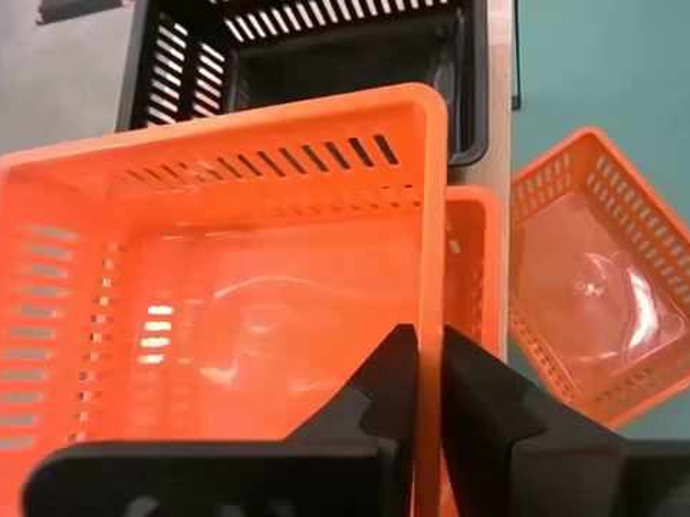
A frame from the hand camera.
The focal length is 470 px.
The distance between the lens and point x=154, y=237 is 201 millimeters.
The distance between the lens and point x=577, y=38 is 368 millimeters.
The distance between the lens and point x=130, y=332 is 194 millimeters.
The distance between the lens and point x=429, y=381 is 88 millimeters.
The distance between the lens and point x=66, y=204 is 180 millimeters.
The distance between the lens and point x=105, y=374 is 187 millimeters.
